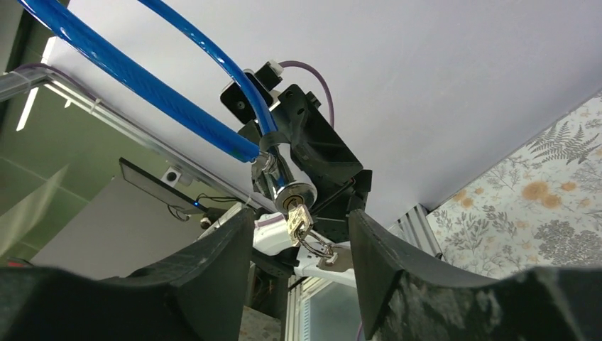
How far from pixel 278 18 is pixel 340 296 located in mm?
739

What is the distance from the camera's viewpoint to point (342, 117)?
2.355 feet

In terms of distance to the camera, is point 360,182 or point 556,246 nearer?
point 360,182

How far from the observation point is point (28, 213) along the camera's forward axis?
2.777 m

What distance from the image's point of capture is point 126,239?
201.7 centimetres

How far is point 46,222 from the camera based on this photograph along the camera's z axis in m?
2.839

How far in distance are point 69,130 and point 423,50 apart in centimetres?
264.0

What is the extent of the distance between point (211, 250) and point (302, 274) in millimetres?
531

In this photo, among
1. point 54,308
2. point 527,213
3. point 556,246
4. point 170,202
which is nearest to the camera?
point 54,308

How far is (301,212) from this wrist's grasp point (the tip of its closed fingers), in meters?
0.011

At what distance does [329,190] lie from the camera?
253 mm

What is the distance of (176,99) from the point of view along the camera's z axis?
133 mm

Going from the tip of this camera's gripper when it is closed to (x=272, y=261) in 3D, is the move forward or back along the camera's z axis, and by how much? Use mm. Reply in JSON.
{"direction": "forward", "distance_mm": 429}

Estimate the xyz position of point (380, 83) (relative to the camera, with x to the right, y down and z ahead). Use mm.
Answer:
(169, -199, 673)

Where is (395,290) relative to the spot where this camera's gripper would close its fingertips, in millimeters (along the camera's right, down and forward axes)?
(22, 8, -79)

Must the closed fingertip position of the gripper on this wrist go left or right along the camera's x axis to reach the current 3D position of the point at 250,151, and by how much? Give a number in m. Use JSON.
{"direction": "left", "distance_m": 0.028}

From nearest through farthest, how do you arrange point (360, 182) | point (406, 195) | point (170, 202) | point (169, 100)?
1. point (169, 100)
2. point (360, 182)
3. point (170, 202)
4. point (406, 195)

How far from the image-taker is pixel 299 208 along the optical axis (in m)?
0.164

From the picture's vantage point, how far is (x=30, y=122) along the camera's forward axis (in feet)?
7.516

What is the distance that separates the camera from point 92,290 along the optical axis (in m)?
0.039

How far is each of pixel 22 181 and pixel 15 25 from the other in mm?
1332

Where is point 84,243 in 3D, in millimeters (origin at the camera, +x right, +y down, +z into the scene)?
(-1359, 428, 1877)

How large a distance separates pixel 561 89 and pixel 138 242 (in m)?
2.264

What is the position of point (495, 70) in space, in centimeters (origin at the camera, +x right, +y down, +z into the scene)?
(41.0, -22.1, 65.2)

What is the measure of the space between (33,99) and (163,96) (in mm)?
2842

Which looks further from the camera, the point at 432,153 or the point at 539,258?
the point at 432,153

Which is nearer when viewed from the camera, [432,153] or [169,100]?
[169,100]
